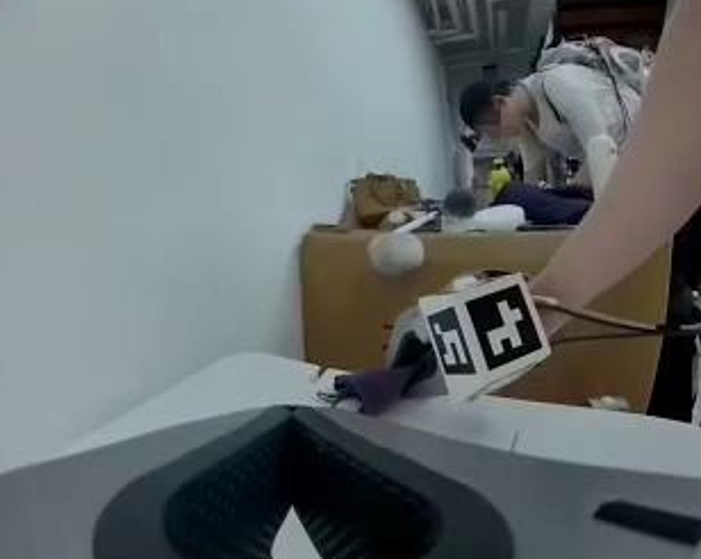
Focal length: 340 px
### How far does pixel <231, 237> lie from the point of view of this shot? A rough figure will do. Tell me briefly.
Roughly 626 mm.

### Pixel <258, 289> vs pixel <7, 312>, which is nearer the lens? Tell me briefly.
Pixel <7, 312>.

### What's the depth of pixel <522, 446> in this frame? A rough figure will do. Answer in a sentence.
Its depth is about 331 mm.

